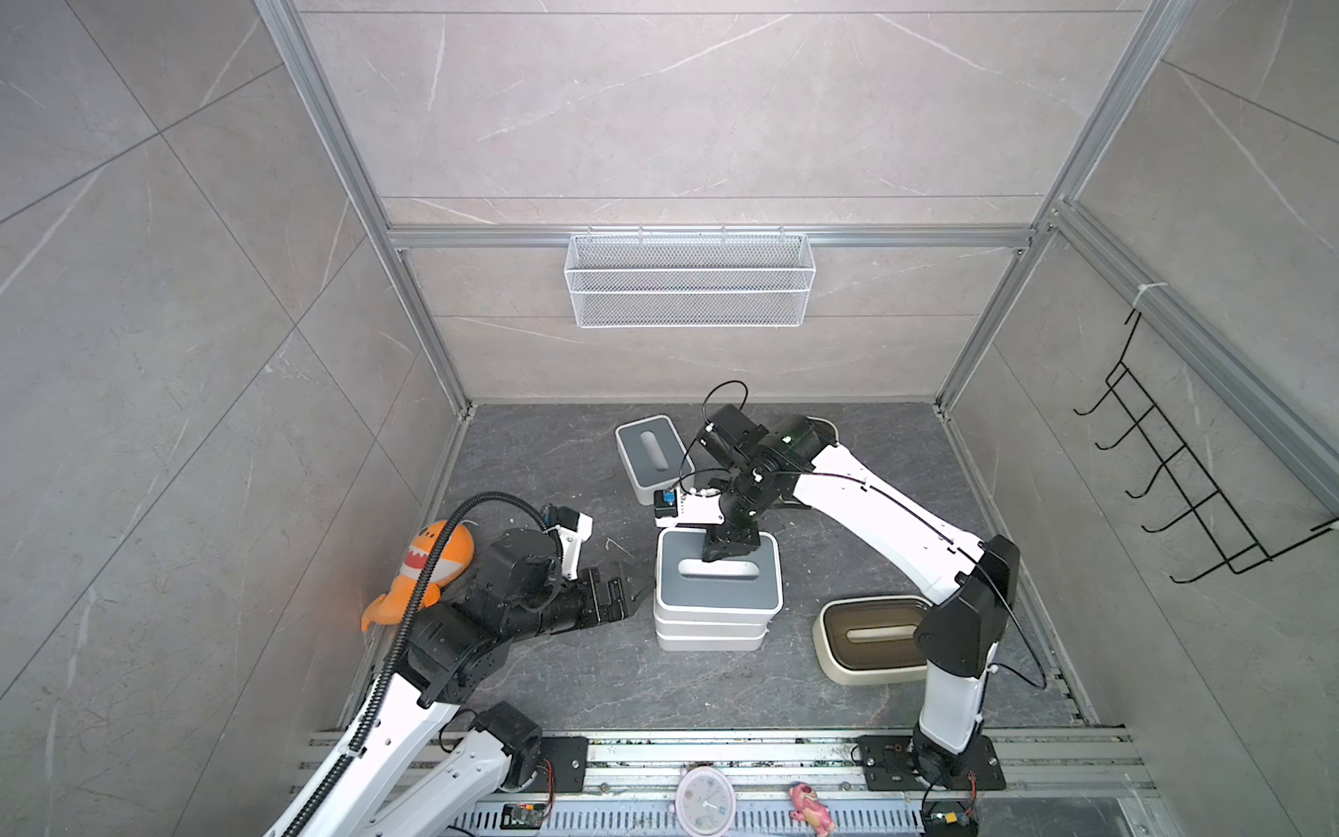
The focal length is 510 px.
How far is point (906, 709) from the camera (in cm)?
80.7
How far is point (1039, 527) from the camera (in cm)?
97.4
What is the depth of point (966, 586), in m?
0.457
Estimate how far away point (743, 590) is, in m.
0.736
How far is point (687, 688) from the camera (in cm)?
82.3
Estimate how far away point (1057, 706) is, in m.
0.811
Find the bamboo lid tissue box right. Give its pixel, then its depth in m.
(667, 625), 0.801 m
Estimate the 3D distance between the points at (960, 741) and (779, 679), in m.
0.283
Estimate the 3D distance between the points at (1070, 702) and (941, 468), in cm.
47.1
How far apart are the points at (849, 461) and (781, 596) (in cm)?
27.3
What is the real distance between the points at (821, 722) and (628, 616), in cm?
42.3
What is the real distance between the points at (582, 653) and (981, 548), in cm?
63.9
